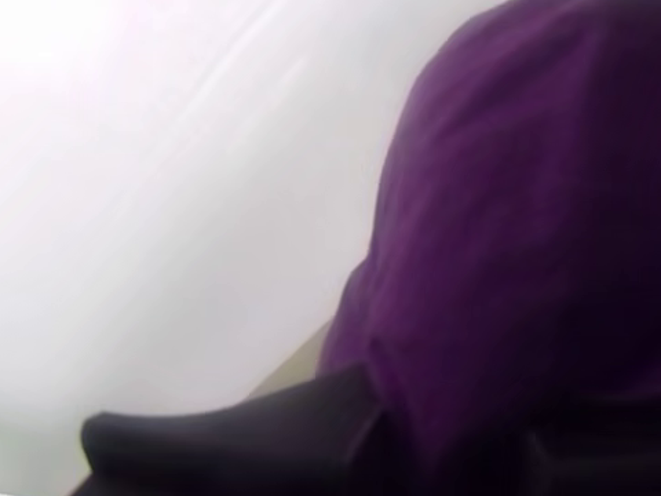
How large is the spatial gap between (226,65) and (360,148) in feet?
0.593

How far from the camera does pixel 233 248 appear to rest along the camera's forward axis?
0.572 metres

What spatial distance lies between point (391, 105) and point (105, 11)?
310 mm

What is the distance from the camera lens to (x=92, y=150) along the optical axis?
43.0cm

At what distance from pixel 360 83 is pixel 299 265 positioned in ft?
0.842

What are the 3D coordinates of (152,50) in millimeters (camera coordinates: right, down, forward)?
(-170, -171, 381)

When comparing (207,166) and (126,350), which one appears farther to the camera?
(126,350)

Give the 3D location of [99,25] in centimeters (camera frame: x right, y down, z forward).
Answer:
(-21.5, -18.6, 34.8)

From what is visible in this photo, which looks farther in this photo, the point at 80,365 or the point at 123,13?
the point at 80,365

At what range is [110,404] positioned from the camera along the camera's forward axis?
73.3 cm

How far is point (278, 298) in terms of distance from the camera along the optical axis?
0.639 meters

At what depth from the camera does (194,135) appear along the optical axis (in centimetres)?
45.6

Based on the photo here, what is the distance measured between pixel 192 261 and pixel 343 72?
28.7cm

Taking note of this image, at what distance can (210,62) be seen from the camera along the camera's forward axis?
15.99 inches

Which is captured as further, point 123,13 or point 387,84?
point 387,84

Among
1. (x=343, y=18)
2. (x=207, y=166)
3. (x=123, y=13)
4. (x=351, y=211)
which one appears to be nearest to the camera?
(x=123, y=13)

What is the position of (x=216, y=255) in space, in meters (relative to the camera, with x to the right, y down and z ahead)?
(-0.141, 0.010, 0.574)

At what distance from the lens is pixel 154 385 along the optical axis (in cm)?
72.7

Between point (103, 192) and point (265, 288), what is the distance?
25.8cm

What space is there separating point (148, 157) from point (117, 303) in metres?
0.226

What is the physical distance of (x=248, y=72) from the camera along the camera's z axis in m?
0.424

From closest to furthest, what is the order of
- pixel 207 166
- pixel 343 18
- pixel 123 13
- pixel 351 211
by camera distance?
pixel 123 13 < pixel 343 18 < pixel 207 166 < pixel 351 211

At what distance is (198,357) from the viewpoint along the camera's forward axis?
2.312ft
